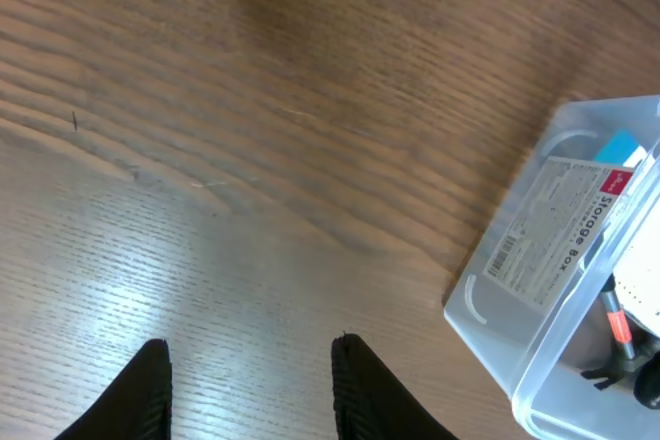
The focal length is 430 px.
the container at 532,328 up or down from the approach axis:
down
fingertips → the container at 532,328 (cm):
17.7
